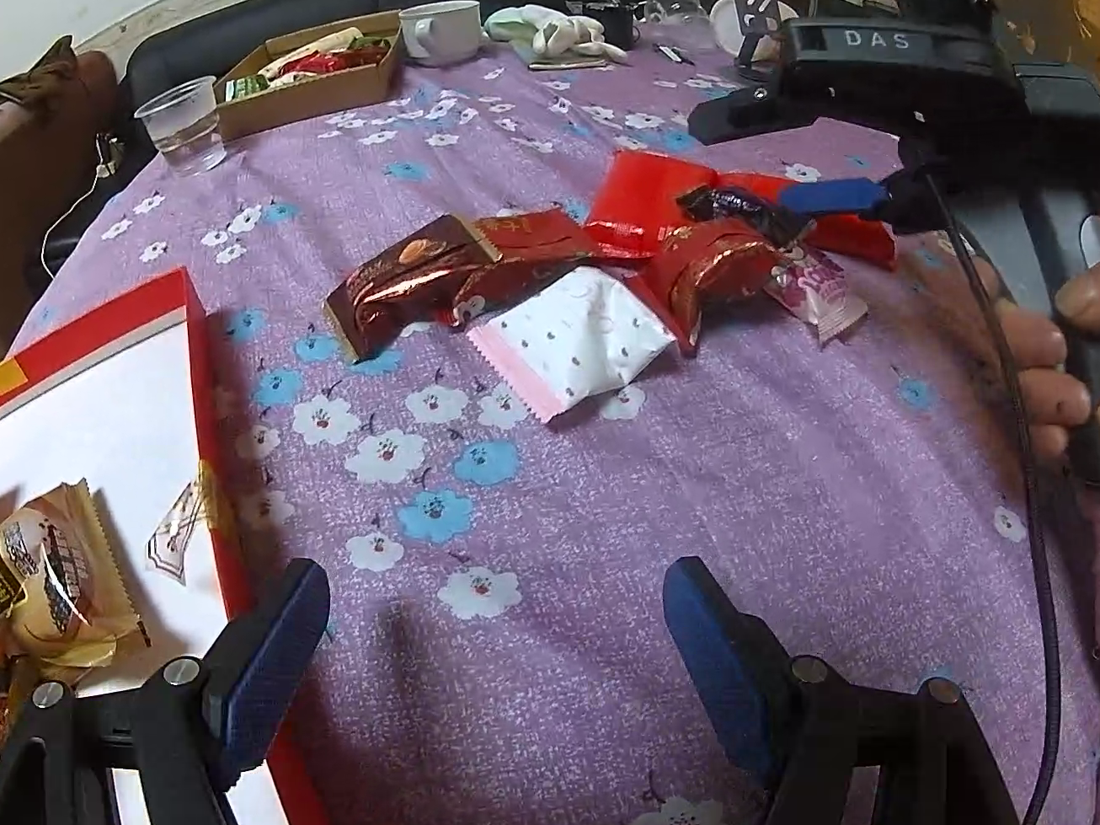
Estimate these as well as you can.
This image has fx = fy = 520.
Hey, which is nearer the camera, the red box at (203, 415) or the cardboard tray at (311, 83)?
The red box is in front.
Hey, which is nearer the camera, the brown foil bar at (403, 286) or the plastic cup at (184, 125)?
The brown foil bar is in front.
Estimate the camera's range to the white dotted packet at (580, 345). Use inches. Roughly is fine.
The depth is 7 in.
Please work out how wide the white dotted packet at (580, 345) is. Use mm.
Approximately 56 mm.
